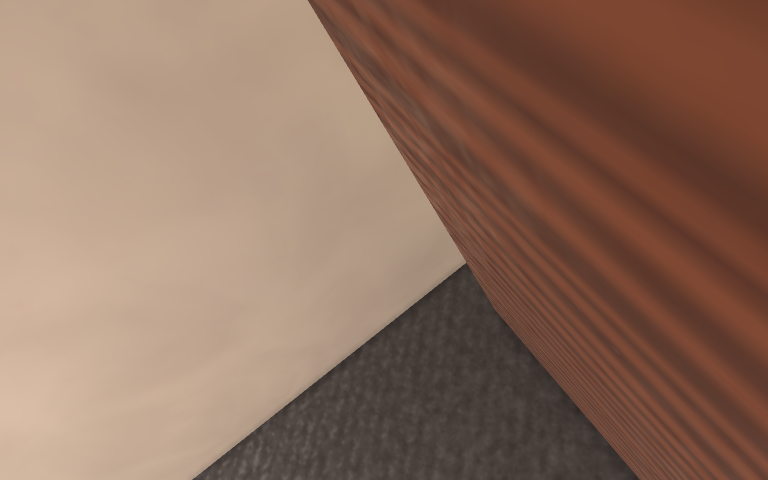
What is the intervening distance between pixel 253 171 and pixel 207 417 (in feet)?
3.180

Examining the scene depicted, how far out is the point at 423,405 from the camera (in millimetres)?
1559

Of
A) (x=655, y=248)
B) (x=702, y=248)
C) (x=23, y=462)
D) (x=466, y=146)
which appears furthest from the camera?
(x=23, y=462)

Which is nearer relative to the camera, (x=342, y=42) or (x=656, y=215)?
(x=656, y=215)

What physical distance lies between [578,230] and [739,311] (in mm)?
106

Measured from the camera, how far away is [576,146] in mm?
205

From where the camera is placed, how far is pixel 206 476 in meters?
1.753

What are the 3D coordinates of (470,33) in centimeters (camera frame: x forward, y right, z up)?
(21.9, 4.1, 9.7)

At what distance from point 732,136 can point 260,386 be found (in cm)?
160.1

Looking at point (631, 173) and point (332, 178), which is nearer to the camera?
point (631, 173)

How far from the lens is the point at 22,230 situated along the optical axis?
30.41 inches

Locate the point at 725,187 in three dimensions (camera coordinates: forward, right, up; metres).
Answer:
(0.139, 0.102, 0.016)

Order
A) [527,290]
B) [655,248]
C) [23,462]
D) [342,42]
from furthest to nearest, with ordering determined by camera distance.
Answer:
[23,462] → [527,290] → [342,42] → [655,248]

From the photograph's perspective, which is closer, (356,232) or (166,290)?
(166,290)

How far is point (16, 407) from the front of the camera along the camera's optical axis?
1.040 metres

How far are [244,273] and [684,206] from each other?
106.6 cm

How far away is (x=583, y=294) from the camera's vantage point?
378mm

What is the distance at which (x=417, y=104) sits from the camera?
0.422 meters

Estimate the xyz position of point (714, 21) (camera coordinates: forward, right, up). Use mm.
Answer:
(104, 74, 49)

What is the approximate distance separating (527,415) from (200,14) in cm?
135.1

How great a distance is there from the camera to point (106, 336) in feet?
3.393

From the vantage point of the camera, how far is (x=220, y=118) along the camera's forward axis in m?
0.819

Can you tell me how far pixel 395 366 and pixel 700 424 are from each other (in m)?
1.359
